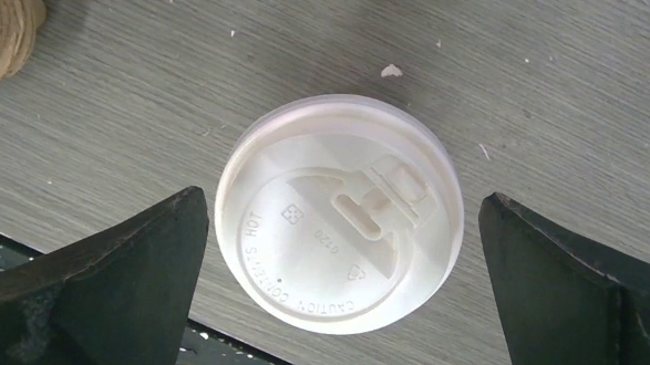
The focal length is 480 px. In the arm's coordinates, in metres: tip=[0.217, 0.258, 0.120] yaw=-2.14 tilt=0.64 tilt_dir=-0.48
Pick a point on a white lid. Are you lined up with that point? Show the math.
White lid: at (338, 211)
Spot straight below the gripper: (344, 193)
Offset right in the picture ≈ -0.003 m
Offset up in the picture ≈ -0.007 m
Picture right, in the arm's axes = (cos(yaw), sin(yaw)) = (cos(-2.14), sin(-2.14)) = (-0.539, -0.842)
Picture up, in the arm's axes = (-sin(yaw), cos(yaw)) = (0.842, -0.539)
Move = offset right × picture right + offset up × picture up = -0.003 × (-0.539, -0.842) + (-0.007) × (0.842, -0.539) = (-0.004, 0.006) m
Goal = tip + move = (0.217, 0.258) + (-0.004, 0.006) = (0.213, 0.264) m
Distance to move = √((-0.004)² + 0.006²) = 0.007 m
Lined up (within 0.02 m)? 0.007 < 0.02, so yes
